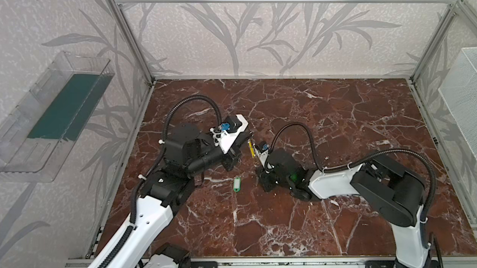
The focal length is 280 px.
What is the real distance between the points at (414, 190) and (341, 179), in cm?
13.7
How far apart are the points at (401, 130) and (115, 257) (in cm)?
98.8
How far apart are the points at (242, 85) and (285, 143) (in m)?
0.346
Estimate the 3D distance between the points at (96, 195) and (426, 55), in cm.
133.9
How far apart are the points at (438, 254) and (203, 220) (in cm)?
67.1
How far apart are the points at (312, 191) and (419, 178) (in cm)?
25.6
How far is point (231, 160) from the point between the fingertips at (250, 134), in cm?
11.0
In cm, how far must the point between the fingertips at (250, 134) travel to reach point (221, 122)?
14.8
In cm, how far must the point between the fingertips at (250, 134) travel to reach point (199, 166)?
16.7
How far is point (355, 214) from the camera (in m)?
0.869
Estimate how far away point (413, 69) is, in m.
1.252
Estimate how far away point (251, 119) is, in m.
1.097
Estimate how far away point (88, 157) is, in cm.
87.4
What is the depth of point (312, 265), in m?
0.787
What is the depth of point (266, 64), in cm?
123.2
